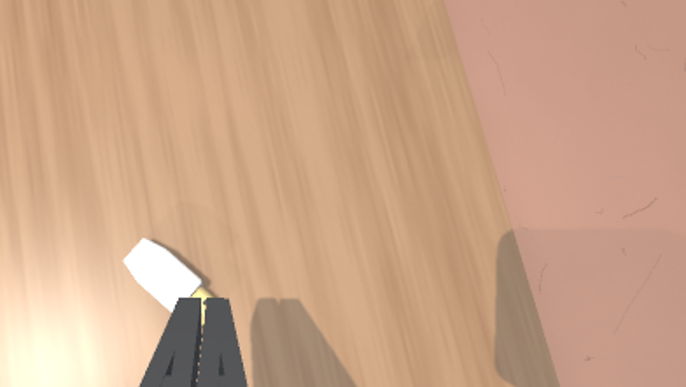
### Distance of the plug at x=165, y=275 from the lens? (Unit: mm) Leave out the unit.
160

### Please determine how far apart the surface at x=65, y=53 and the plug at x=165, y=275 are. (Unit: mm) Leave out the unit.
69

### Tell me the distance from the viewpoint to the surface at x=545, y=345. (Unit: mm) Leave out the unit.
178

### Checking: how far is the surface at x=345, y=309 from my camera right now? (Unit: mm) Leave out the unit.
172

